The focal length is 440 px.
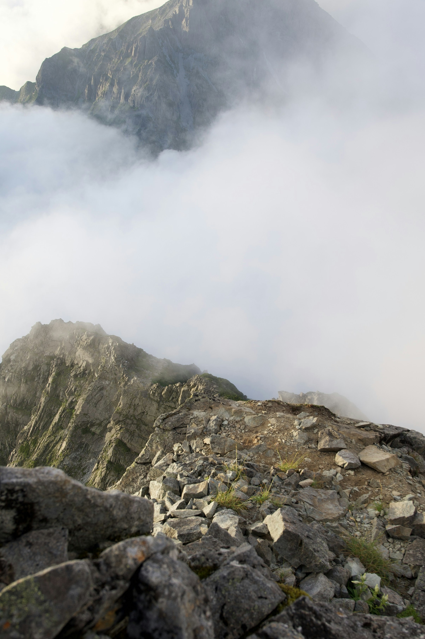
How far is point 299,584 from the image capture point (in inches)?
281

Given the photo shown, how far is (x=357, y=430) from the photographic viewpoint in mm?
14732

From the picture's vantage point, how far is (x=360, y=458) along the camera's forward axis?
12.2 meters

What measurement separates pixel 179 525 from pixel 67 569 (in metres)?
4.69

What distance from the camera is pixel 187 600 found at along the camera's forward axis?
14.8 ft

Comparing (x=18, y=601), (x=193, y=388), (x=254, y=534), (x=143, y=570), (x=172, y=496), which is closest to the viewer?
(x=18, y=601)

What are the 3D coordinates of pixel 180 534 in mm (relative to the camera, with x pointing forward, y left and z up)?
(7970, 592, -4202)

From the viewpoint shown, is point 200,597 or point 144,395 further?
point 144,395

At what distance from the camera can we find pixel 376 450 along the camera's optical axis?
12486mm

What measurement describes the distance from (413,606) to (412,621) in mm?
2221

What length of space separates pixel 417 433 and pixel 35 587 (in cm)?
1459

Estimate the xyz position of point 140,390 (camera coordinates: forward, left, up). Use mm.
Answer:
(73967, 12052, -13155)

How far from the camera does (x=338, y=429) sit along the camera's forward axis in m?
14.3

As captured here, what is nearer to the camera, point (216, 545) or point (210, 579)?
point (210, 579)

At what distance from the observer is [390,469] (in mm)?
11654

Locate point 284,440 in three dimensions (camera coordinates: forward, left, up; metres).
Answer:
(14.16, -2.44, -4.26)

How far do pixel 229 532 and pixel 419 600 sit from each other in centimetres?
374

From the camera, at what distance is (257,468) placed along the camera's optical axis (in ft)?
39.1

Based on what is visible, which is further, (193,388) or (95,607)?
(193,388)

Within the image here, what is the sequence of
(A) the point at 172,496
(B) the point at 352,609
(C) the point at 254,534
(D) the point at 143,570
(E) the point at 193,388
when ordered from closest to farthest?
1. (D) the point at 143,570
2. (B) the point at 352,609
3. (C) the point at 254,534
4. (A) the point at 172,496
5. (E) the point at 193,388

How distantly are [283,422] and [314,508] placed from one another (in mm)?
5538

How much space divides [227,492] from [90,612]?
620 cm

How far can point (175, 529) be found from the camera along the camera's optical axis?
26.8ft
